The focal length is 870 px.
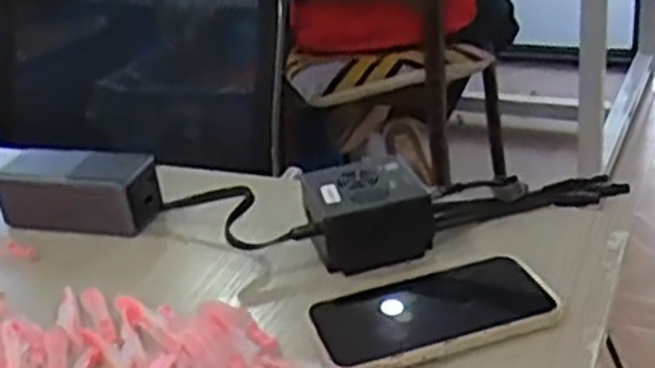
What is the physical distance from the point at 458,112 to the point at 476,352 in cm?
190.5

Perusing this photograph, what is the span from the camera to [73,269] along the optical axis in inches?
25.97

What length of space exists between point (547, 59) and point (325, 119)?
3.824 ft

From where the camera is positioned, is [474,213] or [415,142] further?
[415,142]

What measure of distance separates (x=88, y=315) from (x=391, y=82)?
1.105 metres

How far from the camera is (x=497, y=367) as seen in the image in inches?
19.50

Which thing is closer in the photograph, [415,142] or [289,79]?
[289,79]

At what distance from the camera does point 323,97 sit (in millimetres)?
1588

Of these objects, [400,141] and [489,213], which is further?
[400,141]

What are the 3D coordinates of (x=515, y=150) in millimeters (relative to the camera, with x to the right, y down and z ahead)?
(481, -87, 2245)

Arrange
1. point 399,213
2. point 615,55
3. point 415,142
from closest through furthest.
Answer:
point 399,213, point 415,142, point 615,55

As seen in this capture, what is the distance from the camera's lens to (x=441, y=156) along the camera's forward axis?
184.5 centimetres

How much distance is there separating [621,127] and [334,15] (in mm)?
1223

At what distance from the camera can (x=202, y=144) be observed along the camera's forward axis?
1981 millimetres

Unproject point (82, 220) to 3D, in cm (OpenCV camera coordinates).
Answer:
(-18.9, 2.9, 66.9)

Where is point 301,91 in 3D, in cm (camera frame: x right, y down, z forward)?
(-4.9, -17.3, 161.6)

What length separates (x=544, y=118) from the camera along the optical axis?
2.436 m

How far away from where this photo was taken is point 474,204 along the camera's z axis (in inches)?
24.87

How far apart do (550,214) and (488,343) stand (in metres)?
0.151

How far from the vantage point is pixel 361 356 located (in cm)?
51.9

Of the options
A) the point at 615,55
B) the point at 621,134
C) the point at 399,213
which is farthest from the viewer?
the point at 615,55

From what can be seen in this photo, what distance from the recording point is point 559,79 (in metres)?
2.663

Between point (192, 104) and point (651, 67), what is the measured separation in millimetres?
1516
